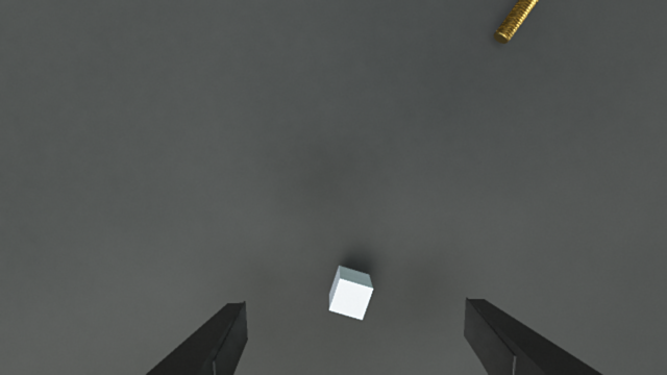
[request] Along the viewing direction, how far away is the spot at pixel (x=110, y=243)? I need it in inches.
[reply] 8.8 in
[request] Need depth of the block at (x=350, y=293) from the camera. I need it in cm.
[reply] 20.6 cm
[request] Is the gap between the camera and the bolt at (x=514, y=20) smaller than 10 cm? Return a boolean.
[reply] False
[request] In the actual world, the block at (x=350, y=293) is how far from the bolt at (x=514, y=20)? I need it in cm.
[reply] 19.1 cm
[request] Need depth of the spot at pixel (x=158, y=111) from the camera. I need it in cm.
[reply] 21.1 cm
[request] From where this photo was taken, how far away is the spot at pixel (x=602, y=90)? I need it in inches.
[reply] 8.3 in
